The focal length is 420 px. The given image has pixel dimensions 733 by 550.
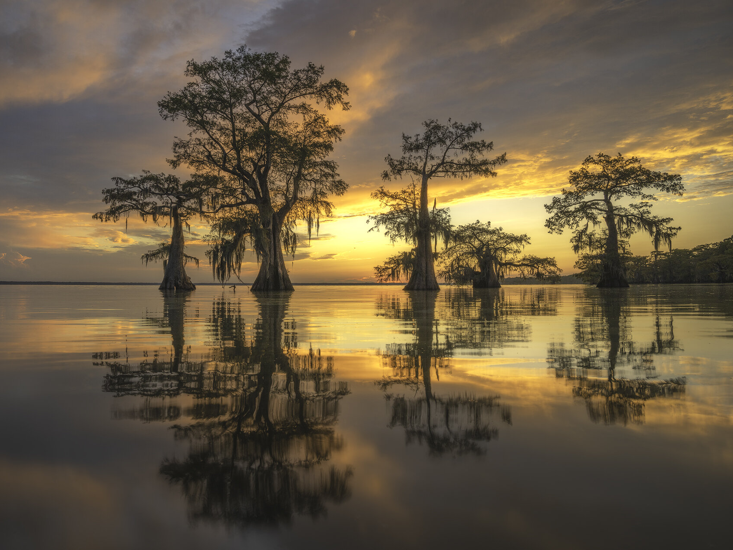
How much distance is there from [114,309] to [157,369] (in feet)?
23.3

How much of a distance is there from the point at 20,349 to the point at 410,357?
305 centimetres

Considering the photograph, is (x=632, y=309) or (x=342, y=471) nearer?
(x=342, y=471)

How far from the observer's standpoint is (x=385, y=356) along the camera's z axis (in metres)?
3.05

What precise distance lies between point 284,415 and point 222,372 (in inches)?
37.0

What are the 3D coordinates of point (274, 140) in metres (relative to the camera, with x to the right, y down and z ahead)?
(-4.47, -6.50, 20.30)

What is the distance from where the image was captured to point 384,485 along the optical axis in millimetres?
1097

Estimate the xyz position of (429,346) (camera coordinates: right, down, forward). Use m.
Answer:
(0.52, 0.59, 3.49)

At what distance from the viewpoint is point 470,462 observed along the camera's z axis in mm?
1225

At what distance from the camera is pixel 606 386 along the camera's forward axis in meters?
2.08

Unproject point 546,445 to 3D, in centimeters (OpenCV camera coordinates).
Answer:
(56, 53, 133)

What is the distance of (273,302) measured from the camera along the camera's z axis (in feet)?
37.5

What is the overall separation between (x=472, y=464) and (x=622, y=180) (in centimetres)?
3068

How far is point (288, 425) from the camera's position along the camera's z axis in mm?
1536

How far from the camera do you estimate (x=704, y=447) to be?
1304 millimetres

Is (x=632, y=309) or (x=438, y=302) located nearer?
(x=632, y=309)

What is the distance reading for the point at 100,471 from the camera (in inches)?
44.8

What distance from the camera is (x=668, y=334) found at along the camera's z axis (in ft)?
13.5

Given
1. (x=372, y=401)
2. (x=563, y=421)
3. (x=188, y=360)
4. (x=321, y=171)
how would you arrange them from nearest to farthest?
(x=563, y=421)
(x=372, y=401)
(x=188, y=360)
(x=321, y=171)

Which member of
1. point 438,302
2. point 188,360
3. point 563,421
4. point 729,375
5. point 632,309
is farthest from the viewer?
point 438,302

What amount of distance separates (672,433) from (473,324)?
3959 millimetres

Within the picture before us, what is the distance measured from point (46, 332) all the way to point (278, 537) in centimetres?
482

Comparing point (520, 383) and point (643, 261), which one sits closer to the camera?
point (520, 383)
